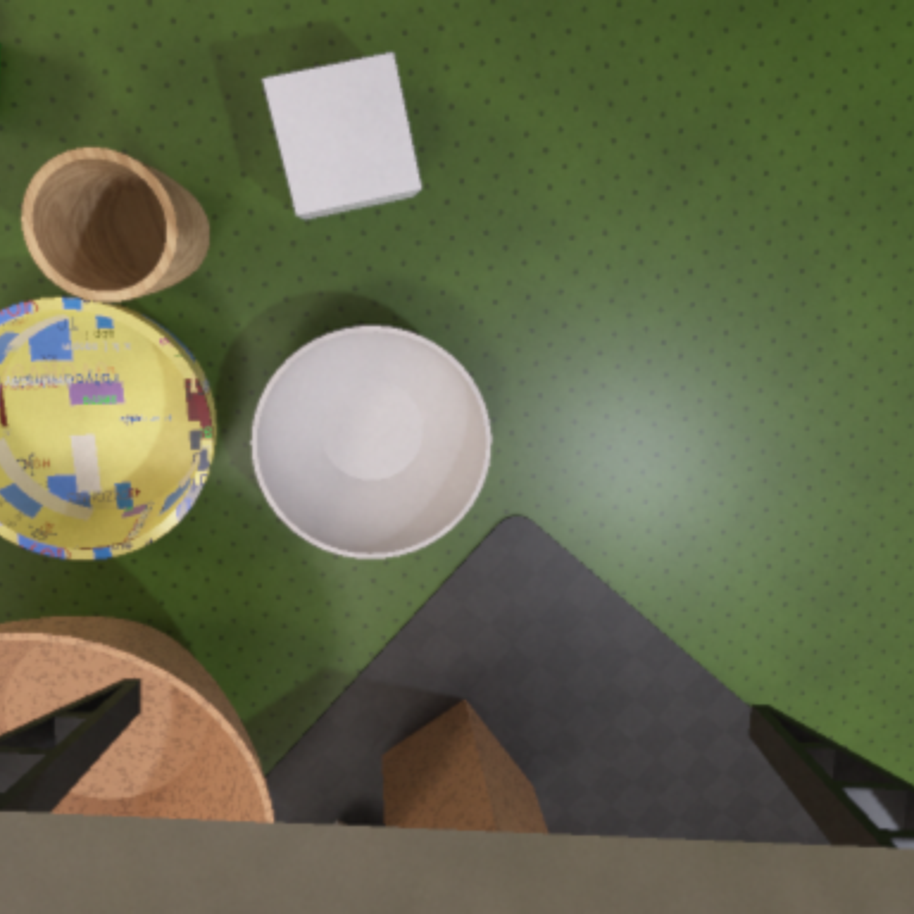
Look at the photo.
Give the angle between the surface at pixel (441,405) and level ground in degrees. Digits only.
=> 42
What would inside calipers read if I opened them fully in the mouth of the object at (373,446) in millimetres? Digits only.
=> 97
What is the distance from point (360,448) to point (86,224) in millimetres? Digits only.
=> 146
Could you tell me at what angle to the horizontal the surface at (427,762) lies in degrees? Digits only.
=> 90
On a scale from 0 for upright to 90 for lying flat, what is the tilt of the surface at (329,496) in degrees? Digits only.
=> 47
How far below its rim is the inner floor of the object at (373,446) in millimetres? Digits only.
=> 32
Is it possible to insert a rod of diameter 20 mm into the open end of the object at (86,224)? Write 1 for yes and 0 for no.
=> 1
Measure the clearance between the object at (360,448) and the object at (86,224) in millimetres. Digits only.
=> 51
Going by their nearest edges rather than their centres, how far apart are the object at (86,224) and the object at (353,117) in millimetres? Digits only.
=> 38
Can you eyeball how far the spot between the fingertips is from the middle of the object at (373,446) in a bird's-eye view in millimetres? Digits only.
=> 10
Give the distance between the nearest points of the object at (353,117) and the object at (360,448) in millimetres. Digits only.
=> 47
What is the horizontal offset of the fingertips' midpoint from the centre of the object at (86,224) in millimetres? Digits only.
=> 129
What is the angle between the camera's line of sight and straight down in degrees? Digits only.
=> 16
